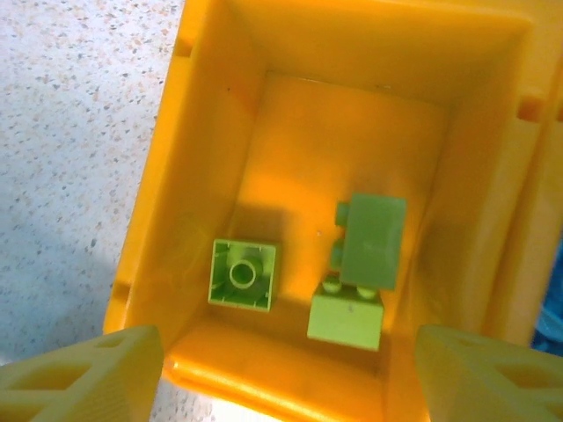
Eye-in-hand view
Of pixel (x=378, y=246) and the upturned green brick at (x=242, y=274), the more remote from the camera is the upturned green brick at (x=242, y=274).
The depth of pixel (x=208, y=142) is 14.2 cm.
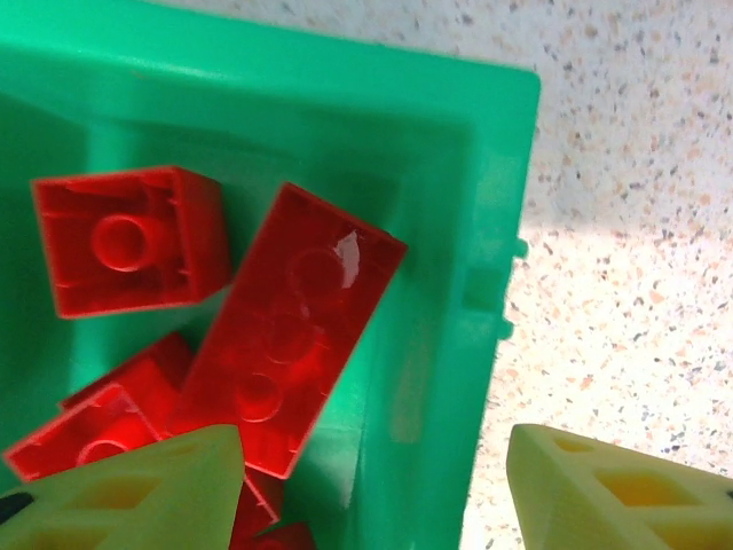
Of the red brick at (x=286, y=331) and pixel (x=567, y=238), the more remote from the camera is pixel (x=567, y=238).
The depth of the green bin at (x=457, y=230) is 7.4 cm.
